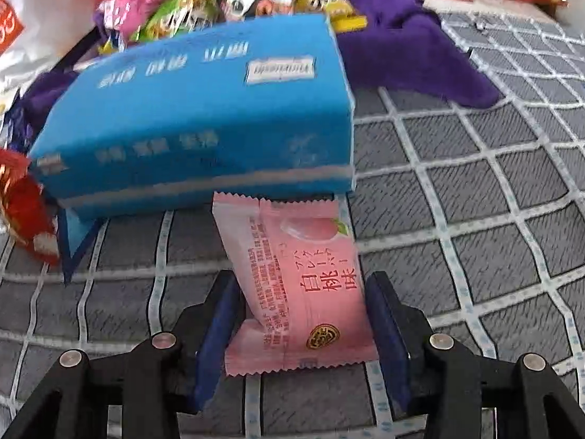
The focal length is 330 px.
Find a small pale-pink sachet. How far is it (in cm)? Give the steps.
Position in the image: (291, 255)
Endpoints: (239, 283), (360, 273)
Size in the image = sqrt((360 - 239)**2 + (283 - 273)**2) = 121 px
Real size ~ 4.1 cm
Depth = focal length * real size / size in the image = 330 * 4.1 / 121 = 11.2 cm
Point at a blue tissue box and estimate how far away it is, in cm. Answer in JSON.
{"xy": [248, 107], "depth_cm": 10.9}
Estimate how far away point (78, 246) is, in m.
0.147
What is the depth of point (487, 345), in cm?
9.8
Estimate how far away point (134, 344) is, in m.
0.113
